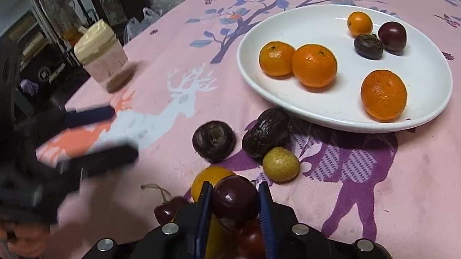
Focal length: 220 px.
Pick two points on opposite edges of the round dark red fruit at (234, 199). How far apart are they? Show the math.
Real size: about 2.7 cm
Edges: (222, 179), (248, 222)
Size in the image = sqrt((248 - 222)^2 + (222 - 179)^2) = 50 px
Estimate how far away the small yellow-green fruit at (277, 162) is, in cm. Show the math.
Real size: about 2.7 cm
Edges: (267, 152), (294, 178)
Size in the image = sqrt((294 - 267)^2 + (178 - 152)^2) = 37 px
Depth = focal length * real size / size in the image = 220 * 2.7 / 37 = 16.1 cm
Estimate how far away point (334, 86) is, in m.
0.202
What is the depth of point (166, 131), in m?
0.236
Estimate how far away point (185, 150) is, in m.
0.212
